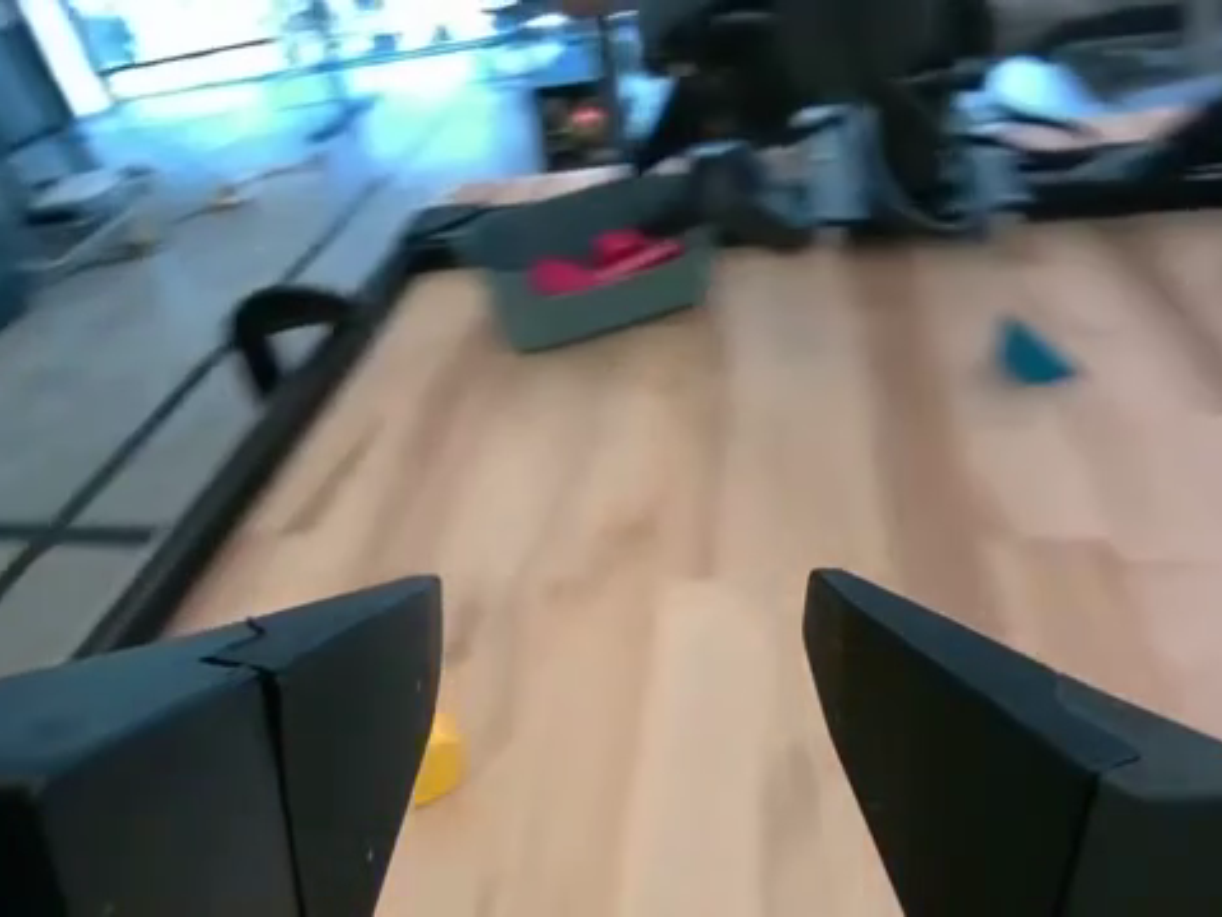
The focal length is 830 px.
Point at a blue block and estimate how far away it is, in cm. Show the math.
Position in the image: (1032, 360)
Edges: (1001, 338), (1058, 380)
Size in pixels = √((1058 - 1001)² + (380 - 338)²) = 71 px
True size ≈ 3.4 cm
Depth = focal length · true size / size in pixels = 830 · 3.4 / 71 = 39.7 cm
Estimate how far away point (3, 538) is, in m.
1.951
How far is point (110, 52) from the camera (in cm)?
430.2
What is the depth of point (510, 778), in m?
0.292
